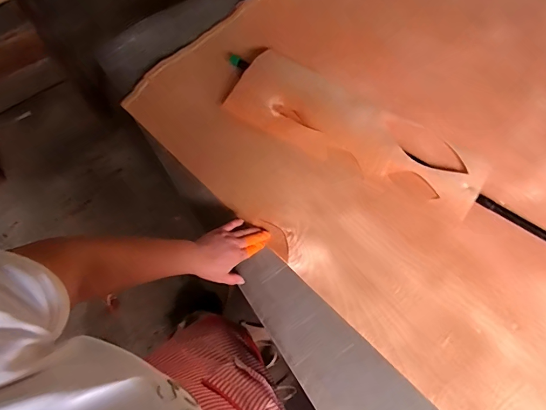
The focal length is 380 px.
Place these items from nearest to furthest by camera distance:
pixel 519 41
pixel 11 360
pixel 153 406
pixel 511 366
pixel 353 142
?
pixel 11 360, pixel 153 406, pixel 511 366, pixel 353 142, pixel 519 41

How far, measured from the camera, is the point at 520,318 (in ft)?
2.072

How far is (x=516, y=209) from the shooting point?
699 mm

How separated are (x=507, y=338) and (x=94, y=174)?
1.733 m

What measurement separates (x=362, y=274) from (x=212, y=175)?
13.91 inches

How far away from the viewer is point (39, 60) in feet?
4.878

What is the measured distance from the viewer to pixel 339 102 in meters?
0.787

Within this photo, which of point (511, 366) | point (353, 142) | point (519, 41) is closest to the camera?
point (511, 366)

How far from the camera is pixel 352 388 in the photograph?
24.51 inches

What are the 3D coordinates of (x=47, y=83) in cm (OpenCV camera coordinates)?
(-108.3, -58.1, 184.4)

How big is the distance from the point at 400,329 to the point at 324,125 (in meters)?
0.407

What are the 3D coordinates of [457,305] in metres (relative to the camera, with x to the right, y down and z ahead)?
(0.311, 0.169, 0.650)

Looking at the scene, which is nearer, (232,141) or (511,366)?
(511,366)

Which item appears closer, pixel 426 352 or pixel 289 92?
pixel 426 352

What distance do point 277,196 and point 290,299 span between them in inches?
7.87

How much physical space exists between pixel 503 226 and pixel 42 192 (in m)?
1.841

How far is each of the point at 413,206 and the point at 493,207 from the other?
14.2cm

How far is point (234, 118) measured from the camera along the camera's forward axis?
810 millimetres

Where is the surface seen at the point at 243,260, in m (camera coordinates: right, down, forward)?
(-0.054, 0.100, 0.690)

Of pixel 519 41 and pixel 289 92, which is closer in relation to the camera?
pixel 289 92

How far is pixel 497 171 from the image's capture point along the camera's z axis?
0.727m

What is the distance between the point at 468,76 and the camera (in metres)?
0.844

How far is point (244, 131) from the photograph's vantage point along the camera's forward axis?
80.0cm
